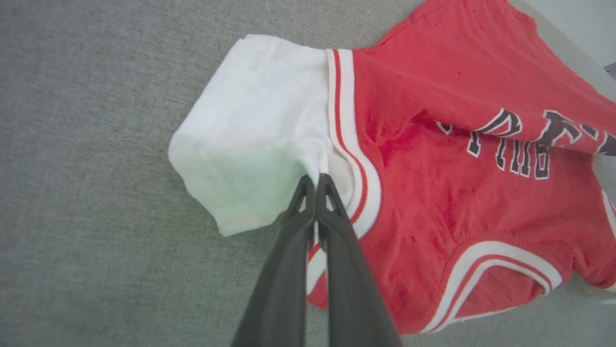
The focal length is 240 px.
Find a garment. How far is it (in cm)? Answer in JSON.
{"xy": [480, 207], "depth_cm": 16.8}
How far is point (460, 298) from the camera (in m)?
0.135
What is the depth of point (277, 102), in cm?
13.4
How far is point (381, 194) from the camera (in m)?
0.131
